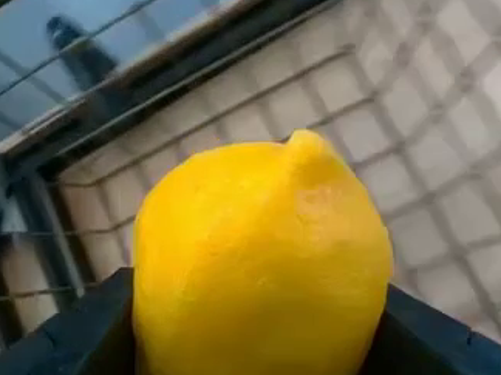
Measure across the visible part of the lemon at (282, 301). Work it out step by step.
Actual size ≈ 4.2 cm
Edge pixels: (132, 301), (385, 301)
Size in the image = 385 - 132 = 253 px
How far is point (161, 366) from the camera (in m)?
0.08
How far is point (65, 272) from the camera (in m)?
0.26
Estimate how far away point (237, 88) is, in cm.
26.8
